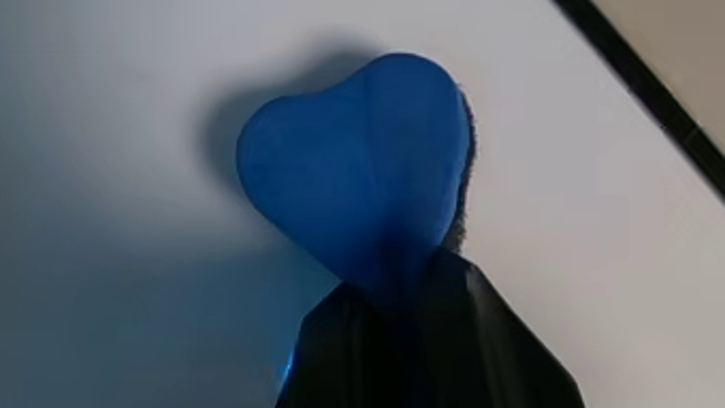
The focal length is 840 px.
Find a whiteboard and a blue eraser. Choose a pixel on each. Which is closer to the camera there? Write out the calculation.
Whiteboard: pixel (92, 359), depth ≈ 16.2 cm
Blue eraser: pixel (359, 161), depth ≈ 12.9 cm
Comparison: 12.9 < 16.2
Closer: blue eraser
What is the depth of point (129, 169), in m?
0.159
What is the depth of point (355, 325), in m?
0.113
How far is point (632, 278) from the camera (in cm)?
15.4
